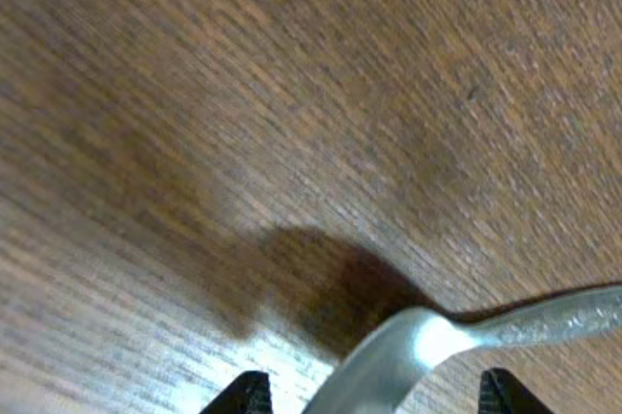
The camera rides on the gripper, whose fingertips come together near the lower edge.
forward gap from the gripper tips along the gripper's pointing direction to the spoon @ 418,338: 1.9 cm
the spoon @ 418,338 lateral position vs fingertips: right: 0.9 cm
